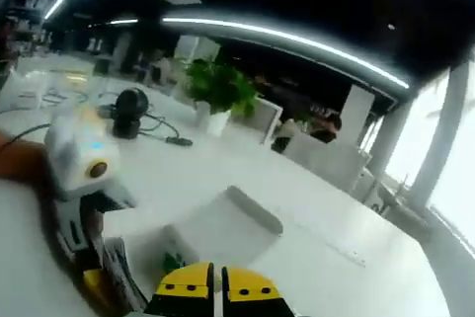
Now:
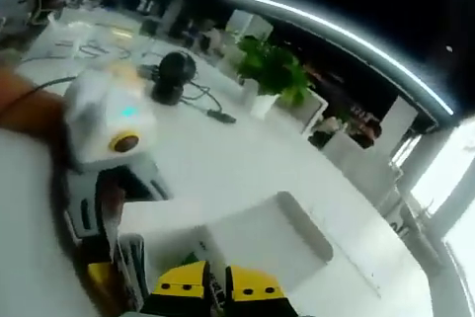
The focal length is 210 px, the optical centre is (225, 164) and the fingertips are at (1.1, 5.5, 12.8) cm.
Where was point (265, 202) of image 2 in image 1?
[217, 200]
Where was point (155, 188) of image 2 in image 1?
[127, 205]
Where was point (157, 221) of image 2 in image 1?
[132, 225]
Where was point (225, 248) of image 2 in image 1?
[193, 243]
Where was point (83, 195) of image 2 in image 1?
[70, 217]
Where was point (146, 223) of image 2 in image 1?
[124, 227]
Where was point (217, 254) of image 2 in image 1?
[187, 248]
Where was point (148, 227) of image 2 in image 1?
[126, 230]
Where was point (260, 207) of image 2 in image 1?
[214, 205]
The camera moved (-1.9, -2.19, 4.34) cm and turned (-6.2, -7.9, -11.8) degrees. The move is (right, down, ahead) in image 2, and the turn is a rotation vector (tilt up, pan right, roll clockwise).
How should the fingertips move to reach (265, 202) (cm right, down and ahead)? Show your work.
Match in image 1: (217, 200)
Lens distortion: small
Without the rotation = (217, 200) rotated by (6.2, 7.9, 11.8) degrees = (241, 178)
Shift in x = 241 − 265 = -24 px
Pixels from centre = 241 − 225 = 16 px
Depth = (focal length × move right − pixels from centre × move ahead) ÷ shift = (210 × (-1.9) − 16 × 4.34) ÷ (-24) = (-399 − 69.44) ÷ (-24) = -468.44 ÷ (-24) = 19.5 cm
Right of the camera ≈ 3.8 cm
Down from the camera ≈ 3.7 cm
From the fingertips = (right, down, depth) − fingertips = (3.8, 3.7, 19.5) − (1.1, 5.5, 12.8) = (2.7, -1.8, 6.7) cm
Is that point where the fingertips would close? no
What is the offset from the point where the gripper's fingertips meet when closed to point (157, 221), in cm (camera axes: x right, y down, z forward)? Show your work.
Match in image 1: (132, 225)
Lens distortion: large, but it mostly cancels out here
Without the rotation = (132, 225) rotated by (6.2, 7.9, 11.8) degrees = (159, 183)
Shift in y = 183 − 221 = -38 px
Pixels from centre = 183 − 164 = 19 px
Depth = (focal length × move down − pixels from centre × move ahead) ÷ shift = (210 × (-2.19) − 19 × 4.34) ÷ (-38) = (-459.9 − 82.46) ÷ (-38) = -542.36 ÷ (-38) = 14.3 cm
Right of the camera ≈ -5.0 cm
Down from the camera ≈ 4.2 cm
From the fingertips = (right, down, depth) − fingertips = (-5.0, 4.2, 14.3) − (1.1, 5.5, 12.8) = (-6.1, -1.3, 1.5) cm
Is that point where the fingertips would close? no
